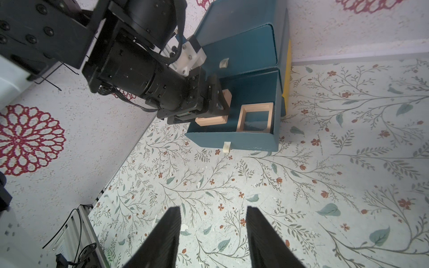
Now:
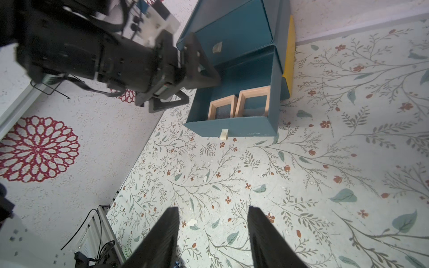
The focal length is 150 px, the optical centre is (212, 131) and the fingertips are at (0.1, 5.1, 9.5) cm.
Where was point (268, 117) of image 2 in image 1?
[273, 134]
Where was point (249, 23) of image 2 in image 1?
[257, 45]
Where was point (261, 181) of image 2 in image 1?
[255, 191]
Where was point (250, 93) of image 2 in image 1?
[251, 108]
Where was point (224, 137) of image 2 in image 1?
[226, 149]
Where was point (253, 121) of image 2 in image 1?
[257, 137]
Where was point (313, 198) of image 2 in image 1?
[302, 210]
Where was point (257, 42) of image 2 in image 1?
[262, 63]
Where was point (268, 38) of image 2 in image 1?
[273, 61]
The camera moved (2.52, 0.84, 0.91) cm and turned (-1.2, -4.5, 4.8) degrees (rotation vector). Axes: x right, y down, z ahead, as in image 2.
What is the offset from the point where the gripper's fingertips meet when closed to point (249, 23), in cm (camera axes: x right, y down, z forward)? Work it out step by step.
Match in image 1: (257, 45)
Lens distortion: small
Without the rotation = (257, 45) rotated by (1.2, 4.5, -4.8) degrees = (263, 34)
Shift in x = 263 - 249 = 14 px
Pixels from centre = 263 - 212 = 51 px
Depth = (focal length * move right - pixels from centre * move ahead) / shift = (150 * 2.52 - 51 * 0.91) / 14 = (378 - 46.41) / 14 = 331.59 / 14 = 23.7 cm
Right of the camera ≈ 5.9 cm
Down from the camera ≈ -15.9 cm
Offset = (right, down, depth) - fingertips = (5.9, -15.9, 23.7) - (0.1, 5.1, 9.5) = (5.8, -21.0, 14.2) cm
Would the fingertips close on that exact spot? no
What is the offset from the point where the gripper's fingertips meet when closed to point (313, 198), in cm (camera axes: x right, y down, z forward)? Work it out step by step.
Match in image 1: (302, 210)
Lens distortion: small
Without the rotation = (302, 210) rotated by (1.2, 4.5, -4.8) degrees = (324, 202)
Shift in x = 324 - 313 = 11 px
Pixels from centre = 324 - 212 = 112 px
Depth = (focal length * move right - pixels from centre * move ahead) / shift = (150 * 2.52 - 112 * 0.91) / 11 = (378 - 101.92) / 11 = 276.08 / 11 = 25.1 cm
Right of the camera ≈ 16.9 cm
Down from the camera ≈ 10.6 cm
Offset = (right, down, depth) - fingertips = (16.9, 10.6, 25.1) - (0.1, 5.1, 9.5) = (16.8, 5.5, 15.6) cm
Would the fingertips close on that exact spot? no
